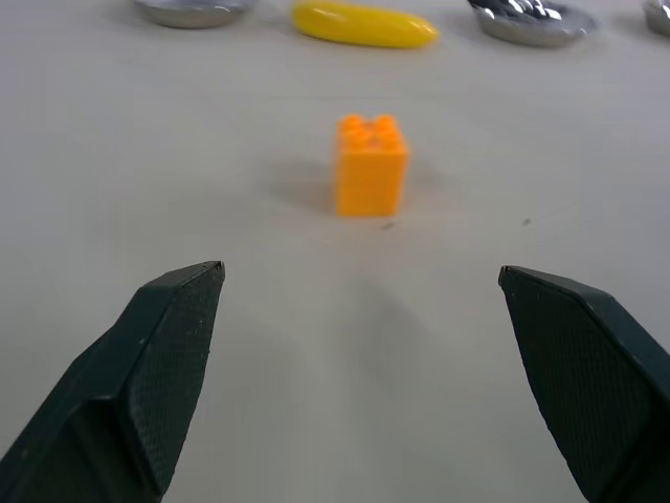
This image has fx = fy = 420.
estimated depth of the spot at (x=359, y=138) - 0.198 metres
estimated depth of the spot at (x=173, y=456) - 0.070 metres
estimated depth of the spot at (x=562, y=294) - 0.076 metres
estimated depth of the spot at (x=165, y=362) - 0.067 metres
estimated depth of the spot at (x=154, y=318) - 0.067 metres
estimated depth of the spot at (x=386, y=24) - 0.401 metres
